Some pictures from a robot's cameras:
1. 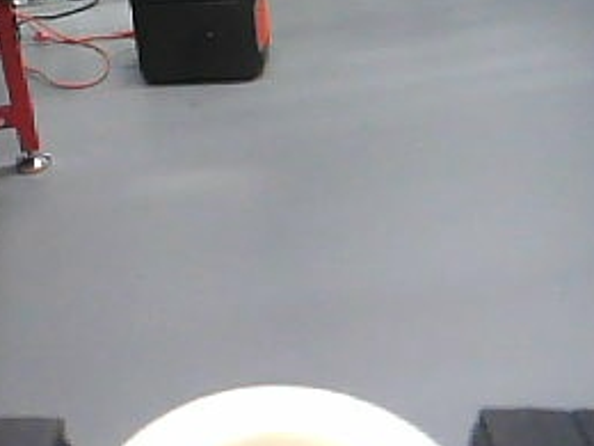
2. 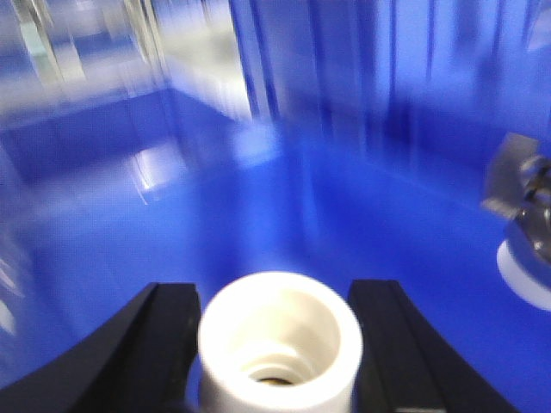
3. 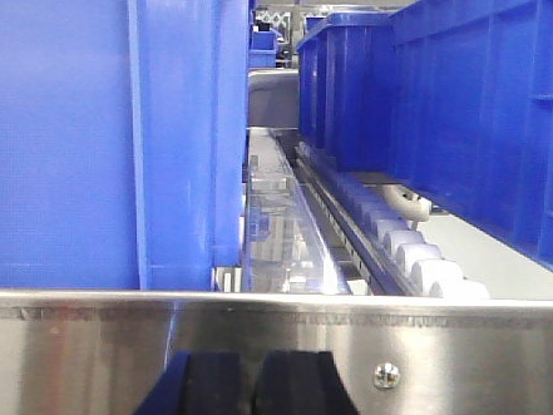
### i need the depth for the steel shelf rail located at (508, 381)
approx. 0.22 meters

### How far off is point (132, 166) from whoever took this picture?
approx. 0.24 meters

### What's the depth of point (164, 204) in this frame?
approx. 0.24 meters

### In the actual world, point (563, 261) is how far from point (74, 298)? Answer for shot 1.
approx. 0.86 meters

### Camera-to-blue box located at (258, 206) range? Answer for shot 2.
approx. 0.48 meters

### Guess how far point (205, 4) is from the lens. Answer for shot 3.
approx. 0.23 meters

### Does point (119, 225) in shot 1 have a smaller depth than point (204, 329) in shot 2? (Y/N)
N

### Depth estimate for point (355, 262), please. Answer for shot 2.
approx. 0.45 meters

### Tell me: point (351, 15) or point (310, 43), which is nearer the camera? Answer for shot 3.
point (351, 15)

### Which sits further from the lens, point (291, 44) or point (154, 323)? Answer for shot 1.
point (291, 44)

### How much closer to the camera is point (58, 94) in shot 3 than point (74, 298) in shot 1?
1.78 meters

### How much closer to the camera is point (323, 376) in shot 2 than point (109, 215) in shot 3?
0.16 meters

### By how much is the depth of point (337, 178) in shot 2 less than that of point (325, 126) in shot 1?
2.00 meters

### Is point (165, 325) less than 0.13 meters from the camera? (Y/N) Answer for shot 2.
Y

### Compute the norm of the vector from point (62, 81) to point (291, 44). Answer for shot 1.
approx. 0.58 meters

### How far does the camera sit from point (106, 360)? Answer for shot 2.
approx. 0.07 meters

